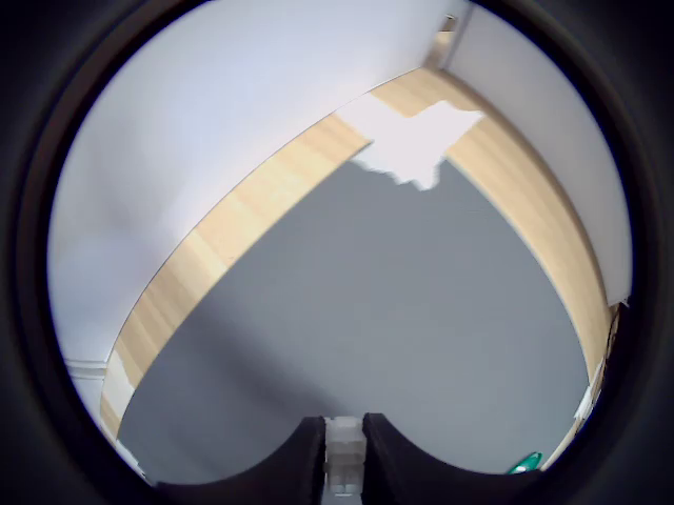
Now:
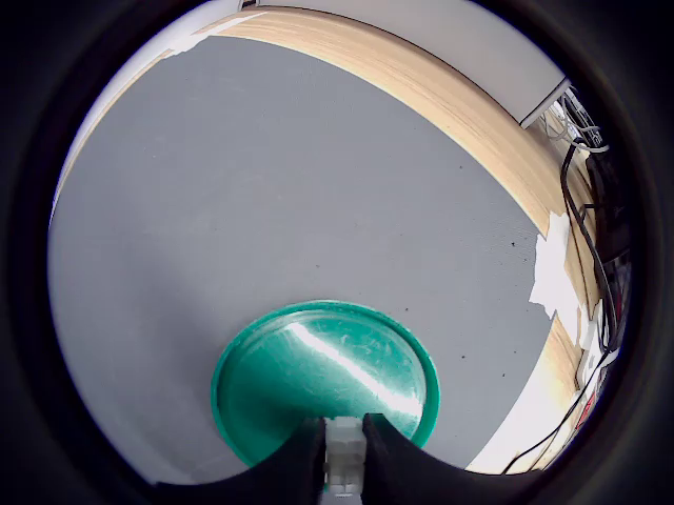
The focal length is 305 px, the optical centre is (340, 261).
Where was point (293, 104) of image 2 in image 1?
[551, 369]
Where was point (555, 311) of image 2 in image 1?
[580, 413]
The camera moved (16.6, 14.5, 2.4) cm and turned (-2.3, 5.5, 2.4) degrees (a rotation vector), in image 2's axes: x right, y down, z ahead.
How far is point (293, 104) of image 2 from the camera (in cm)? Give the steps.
In image 1: (551, 369)
Lens distortion: too large to triangulate
Estimated depth ≈ 12.6 cm
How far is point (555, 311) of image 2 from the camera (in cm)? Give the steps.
In image 1: (580, 413)
Lens distortion: too large to triangulate
Estimated depth ≈ 12.5 cm
